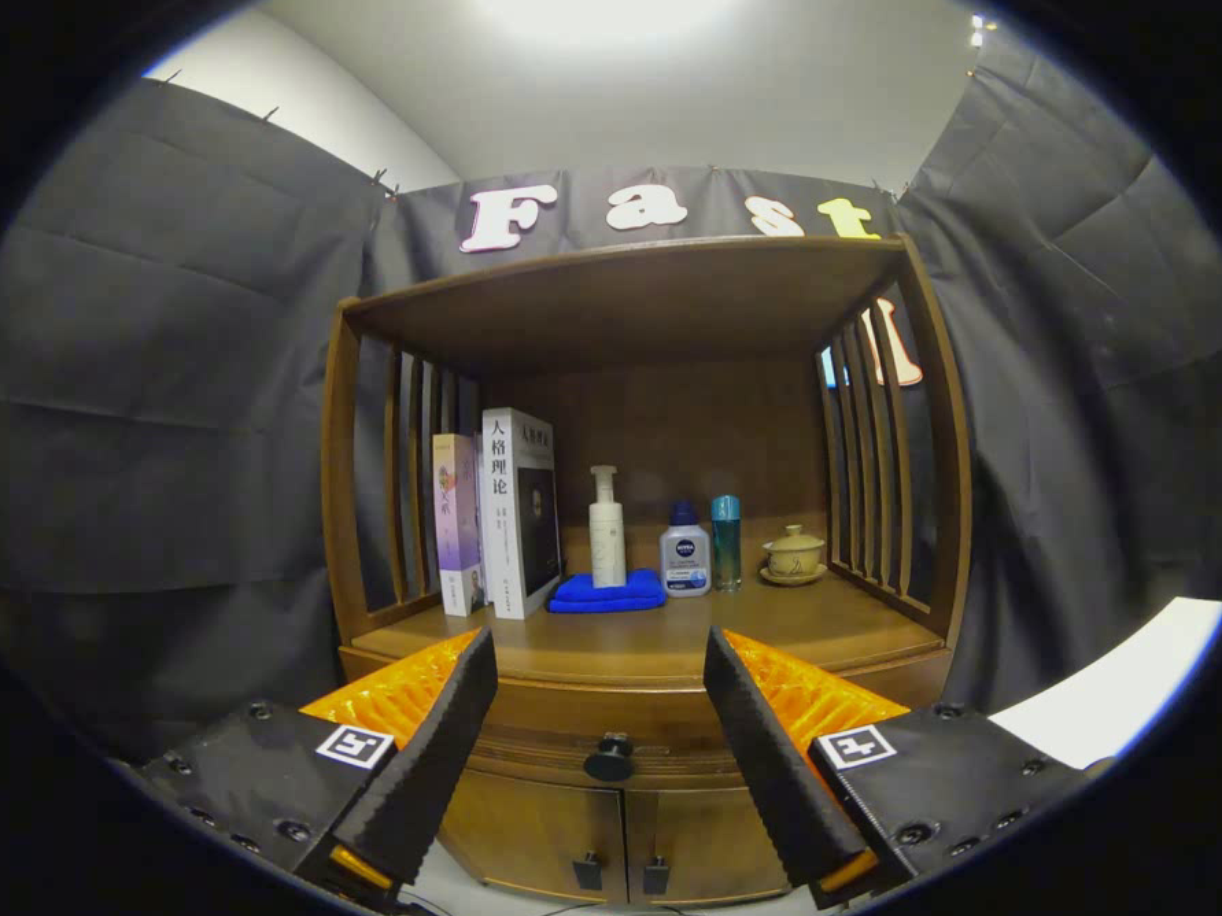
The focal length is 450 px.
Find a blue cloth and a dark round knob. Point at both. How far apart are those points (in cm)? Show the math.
Blue cloth: at (580, 598), depth ≈ 48.2 cm
Dark round knob: at (611, 763), depth ≈ 25.5 cm
Difference across the image ≈ 8.2 cm
Depth difference = 48.2 - 25.5 = 22.7 cm
Straight-line distance = √(difference across the image² + depth difference²) = √(8.2² + 22.7²) = 24.1 cm
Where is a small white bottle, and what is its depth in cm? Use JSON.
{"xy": [605, 512], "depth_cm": 55.2}
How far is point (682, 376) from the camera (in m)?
0.660
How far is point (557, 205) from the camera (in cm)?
124.6
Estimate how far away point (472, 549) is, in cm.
49.0
